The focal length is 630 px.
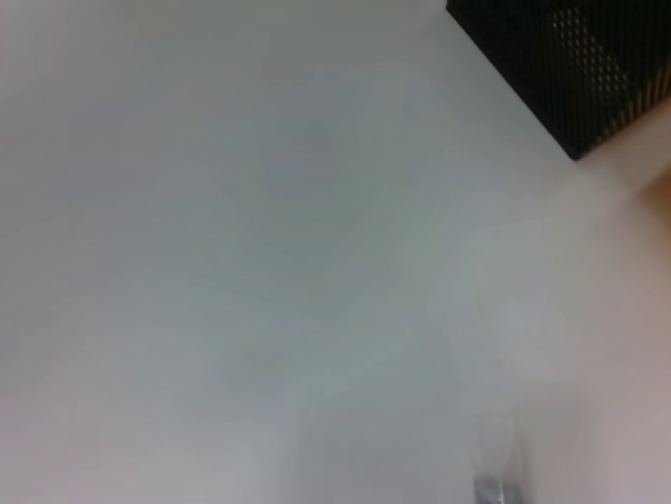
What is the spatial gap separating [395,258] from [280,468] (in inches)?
2.89

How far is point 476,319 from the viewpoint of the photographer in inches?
7.88

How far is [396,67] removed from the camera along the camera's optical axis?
0.22 meters

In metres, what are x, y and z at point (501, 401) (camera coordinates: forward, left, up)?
(0.194, -0.048, -0.045)

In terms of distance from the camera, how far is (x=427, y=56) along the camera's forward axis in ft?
0.72

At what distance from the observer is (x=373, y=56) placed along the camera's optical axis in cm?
22.1

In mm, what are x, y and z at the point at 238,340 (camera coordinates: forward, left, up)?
(199, 33, -27)

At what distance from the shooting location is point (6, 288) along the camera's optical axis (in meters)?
0.20

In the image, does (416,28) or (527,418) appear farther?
(416,28)

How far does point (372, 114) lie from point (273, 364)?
0.295 feet

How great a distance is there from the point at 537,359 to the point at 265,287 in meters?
0.09

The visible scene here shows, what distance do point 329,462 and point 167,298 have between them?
0.236 ft

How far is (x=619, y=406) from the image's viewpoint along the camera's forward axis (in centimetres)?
19.4

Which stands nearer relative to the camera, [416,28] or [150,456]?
[150,456]

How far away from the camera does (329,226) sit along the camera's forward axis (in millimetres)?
208

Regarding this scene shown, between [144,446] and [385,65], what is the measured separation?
0.481ft

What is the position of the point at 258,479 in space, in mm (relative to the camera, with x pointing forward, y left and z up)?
(190, 25, -67)

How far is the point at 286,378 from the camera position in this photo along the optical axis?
0.20 meters

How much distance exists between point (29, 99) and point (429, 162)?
0.14 m

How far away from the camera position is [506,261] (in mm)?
204
